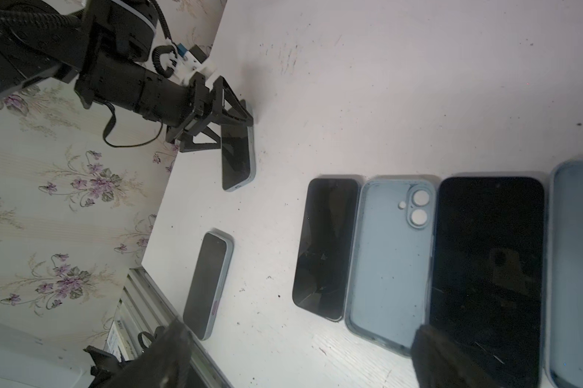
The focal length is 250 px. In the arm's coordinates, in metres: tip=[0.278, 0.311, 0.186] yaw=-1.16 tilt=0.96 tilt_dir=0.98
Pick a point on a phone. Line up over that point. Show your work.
Phone: pixel (487, 253)
Going straight down, the gripper lands at: (413, 300)
Offset right in the image ≈ 0.061 m
Offset up in the image ≈ 0.035 m
Image right, in the arm's axes = (cos(yaw), sin(yaw)) = (cos(-1.16), sin(-1.16)) = (0.399, -0.917)
Image up, in the arm's axes = (-sin(yaw), cos(yaw)) = (0.917, 0.399)
Move = offset right · image right + offset up · image up = 0.061 · (0.399, -0.917) + 0.035 · (0.917, 0.399) = (0.056, -0.042) m
New position = tip + move = (0.278, 0.311) + (0.056, -0.042) = (0.334, 0.269) m
Distance to move = √(0.056² + (-0.042)²) = 0.070 m
Lined up already (within 0.02 m)? 0.070 ≥ 0.02, so no
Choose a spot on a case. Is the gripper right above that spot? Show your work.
Case: pixel (386, 296)
Going straight down, the gripper lands at: (413, 300)
Offset right in the image ≈ -0.025 m
Offset up in the image ≈ 0.002 m
Image right, in the arm's axes = (cos(yaw), sin(yaw)) = (cos(-1.16), sin(-1.16)) = (0.399, -0.917)
Image up, in the arm's axes = (-sin(yaw), cos(yaw)) = (0.917, 0.399)
Move = offset right · image right + offset up · image up = -0.025 · (0.399, -0.917) + 0.002 · (0.917, 0.399) = (-0.008, 0.024) m
New position = tip + move = (0.278, 0.311) + (-0.008, 0.024) = (0.270, 0.335) m
Distance to move = √((-0.008)² + 0.024²) = 0.025 m
Lined up (within 0.02 m)? 0.025 ≥ 0.02, so no
